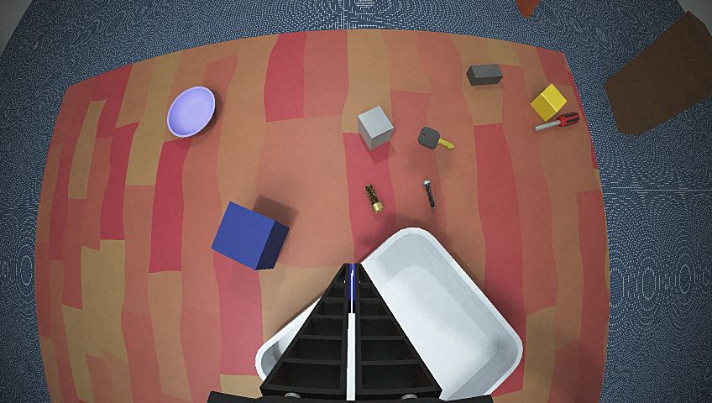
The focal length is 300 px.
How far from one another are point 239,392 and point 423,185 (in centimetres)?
36.4

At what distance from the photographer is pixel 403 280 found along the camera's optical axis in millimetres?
347

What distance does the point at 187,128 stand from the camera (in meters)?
0.385

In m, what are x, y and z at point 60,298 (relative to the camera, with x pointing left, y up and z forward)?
(0.538, -0.176, 0.333)

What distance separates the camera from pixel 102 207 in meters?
0.366

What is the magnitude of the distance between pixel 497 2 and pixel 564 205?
5.193 ft

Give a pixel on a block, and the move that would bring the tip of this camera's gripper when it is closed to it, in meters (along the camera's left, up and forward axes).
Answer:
[374,128], offset (-0.024, 0.125, 0.180)

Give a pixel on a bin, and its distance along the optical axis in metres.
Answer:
[428, 318], 0.338 metres

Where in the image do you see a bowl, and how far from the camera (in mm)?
(191, 112), 390 mm

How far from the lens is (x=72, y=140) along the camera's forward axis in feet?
1.283

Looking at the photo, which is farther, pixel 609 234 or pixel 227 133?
pixel 609 234

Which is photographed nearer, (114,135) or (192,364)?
(192,364)

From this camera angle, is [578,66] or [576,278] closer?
[576,278]

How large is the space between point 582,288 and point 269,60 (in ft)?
1.927

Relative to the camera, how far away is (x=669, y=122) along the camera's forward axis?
3.982 ft

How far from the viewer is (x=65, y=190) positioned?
0.372m

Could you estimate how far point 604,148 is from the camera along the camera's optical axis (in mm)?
1158

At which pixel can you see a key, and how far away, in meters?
[431,138], 0.382 meters

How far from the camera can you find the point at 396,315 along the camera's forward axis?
0.339 meters

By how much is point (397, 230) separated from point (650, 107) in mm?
1591

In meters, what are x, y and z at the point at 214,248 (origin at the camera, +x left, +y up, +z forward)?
(0.148, -0.049, 0.288)

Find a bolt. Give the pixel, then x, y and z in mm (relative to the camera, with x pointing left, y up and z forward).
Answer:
[374,200], at (-22, 2, 357)
